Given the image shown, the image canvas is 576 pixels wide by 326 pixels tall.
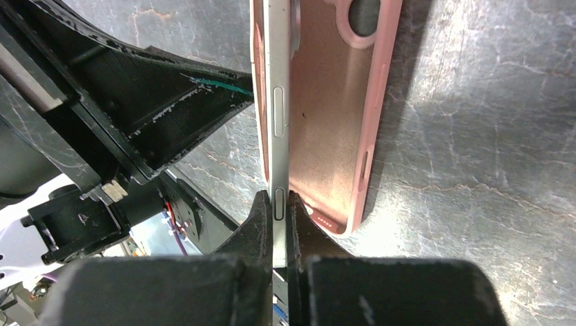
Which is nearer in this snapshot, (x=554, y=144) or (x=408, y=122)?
(x=554, y=144)

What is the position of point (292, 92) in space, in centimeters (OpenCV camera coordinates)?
(0.3, -3.9, 16.7)

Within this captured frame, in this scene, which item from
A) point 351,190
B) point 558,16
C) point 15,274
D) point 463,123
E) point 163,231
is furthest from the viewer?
point 163,231

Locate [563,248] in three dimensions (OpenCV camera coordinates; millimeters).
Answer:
(97, 30, 105)

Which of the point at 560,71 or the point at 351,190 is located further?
the point at 351,190

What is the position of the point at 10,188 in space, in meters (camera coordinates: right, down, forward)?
(-0.126, 0.011, 0.133)

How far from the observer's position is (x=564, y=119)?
0.297 ft

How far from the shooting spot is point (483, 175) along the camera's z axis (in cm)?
11.4

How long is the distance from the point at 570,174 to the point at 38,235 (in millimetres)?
432

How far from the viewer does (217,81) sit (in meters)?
0.164

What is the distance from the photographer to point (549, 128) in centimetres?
9.4

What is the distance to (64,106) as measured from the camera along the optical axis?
5.00 inches

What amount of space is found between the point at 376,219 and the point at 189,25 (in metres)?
0.188

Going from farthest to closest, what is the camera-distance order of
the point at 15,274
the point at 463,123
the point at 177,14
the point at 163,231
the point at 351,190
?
the point at 163,231 > the point at 15,274 > the point at 177,14 > the point at 351,190 > the point at 463,123

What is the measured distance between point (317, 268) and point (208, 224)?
35.6cm

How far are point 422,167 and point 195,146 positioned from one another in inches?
4.50

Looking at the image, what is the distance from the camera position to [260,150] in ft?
0.660

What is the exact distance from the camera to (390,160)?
142mm

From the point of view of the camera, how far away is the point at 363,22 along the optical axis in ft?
0.401

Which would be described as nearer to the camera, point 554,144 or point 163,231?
point 554,144

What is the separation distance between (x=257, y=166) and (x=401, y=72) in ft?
0.446

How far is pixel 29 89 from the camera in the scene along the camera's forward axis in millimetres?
113
